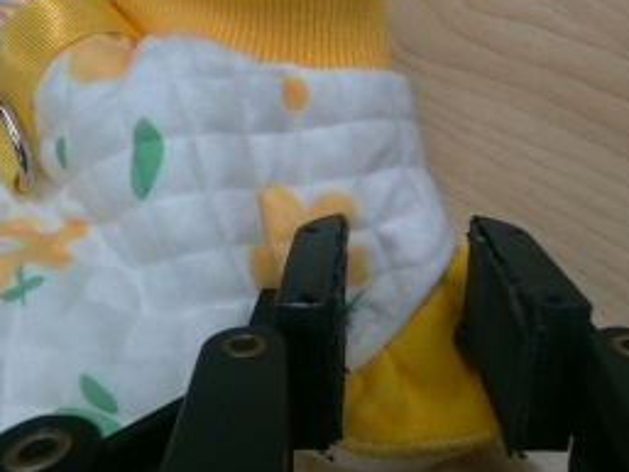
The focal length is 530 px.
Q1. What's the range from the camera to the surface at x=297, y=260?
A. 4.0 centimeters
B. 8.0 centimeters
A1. B

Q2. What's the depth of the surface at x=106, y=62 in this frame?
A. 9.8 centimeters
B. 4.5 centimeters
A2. A

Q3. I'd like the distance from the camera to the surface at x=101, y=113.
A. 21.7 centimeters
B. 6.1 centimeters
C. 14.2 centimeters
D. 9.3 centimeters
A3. D

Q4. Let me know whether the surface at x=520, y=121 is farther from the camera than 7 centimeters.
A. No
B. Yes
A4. B

